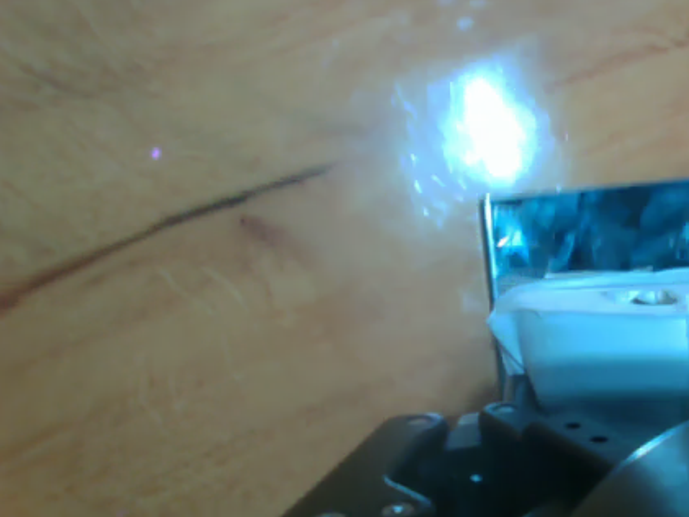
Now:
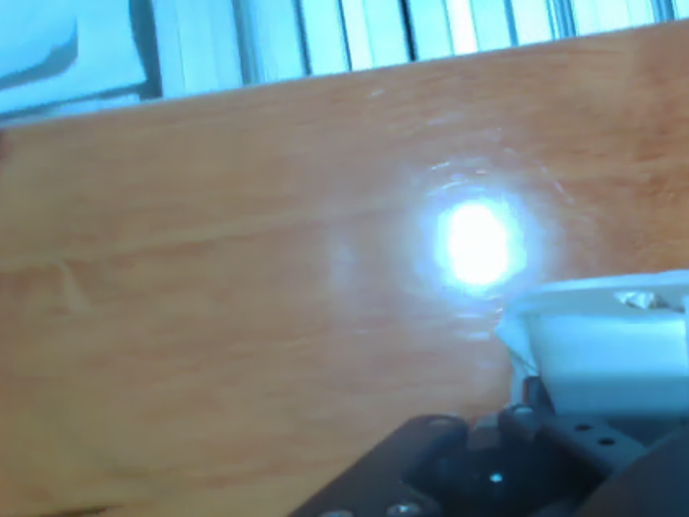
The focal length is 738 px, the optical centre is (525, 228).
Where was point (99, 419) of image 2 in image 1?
[288, 78]
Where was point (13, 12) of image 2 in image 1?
out of view
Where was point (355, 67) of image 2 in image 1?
out of view
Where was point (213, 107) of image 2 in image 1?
out of view
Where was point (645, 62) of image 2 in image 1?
out of view
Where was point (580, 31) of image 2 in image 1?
out of view
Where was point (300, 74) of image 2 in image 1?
out of view
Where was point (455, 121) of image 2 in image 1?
out of view
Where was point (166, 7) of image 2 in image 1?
out of view
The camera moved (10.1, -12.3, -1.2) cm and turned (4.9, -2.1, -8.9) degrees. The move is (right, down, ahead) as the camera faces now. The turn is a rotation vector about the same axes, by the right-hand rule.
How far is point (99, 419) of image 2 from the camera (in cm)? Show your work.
Match in image 1: (288, 78)
Lens distortion: small
Corrected for the turn = (288, 78) rotated by (-4.9, 2.1, 8.9) degrees = (341, 112)
Parallax in y = 112 - 419 = -307 px
Pixels from centre = 112 - 228 = -116 px
Depth = (focal length × move down - pixels from centre × move ahead) / parallax = (738 × (-12.3) - (-116) × (-1.2)) / (-307) = (-9077.4 - 139.2) / (-307) = -9216.6 / (-307) = 30.0 cm
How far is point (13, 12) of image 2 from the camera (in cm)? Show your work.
Match in image 1: out of view, so can't triangulate
Depth ≈ 31.0 cm
